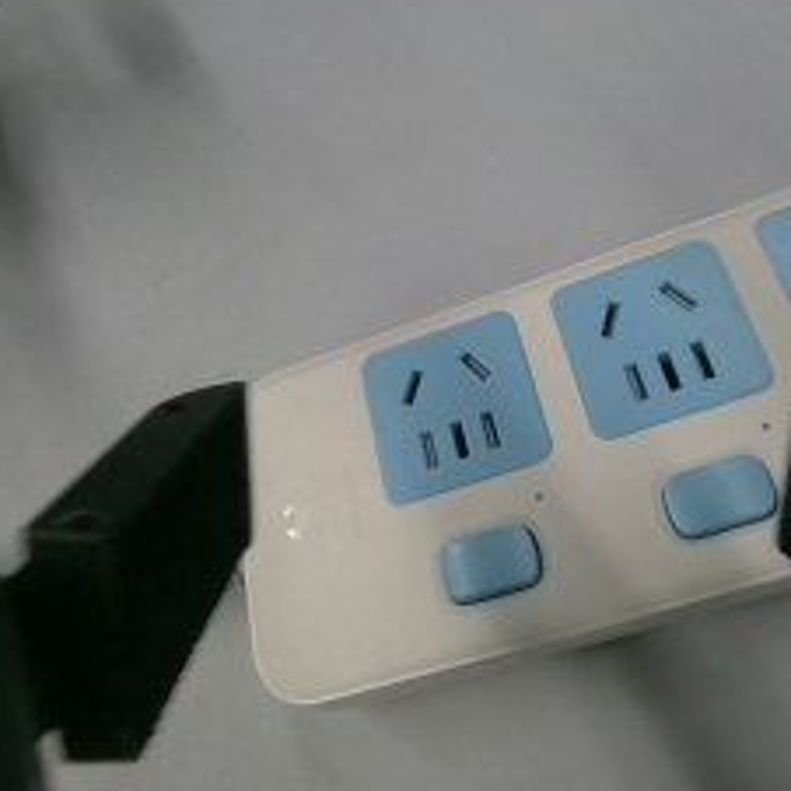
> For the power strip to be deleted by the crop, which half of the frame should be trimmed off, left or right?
right
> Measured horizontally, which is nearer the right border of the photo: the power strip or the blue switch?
the power strip
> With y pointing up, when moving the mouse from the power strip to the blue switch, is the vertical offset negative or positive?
negative
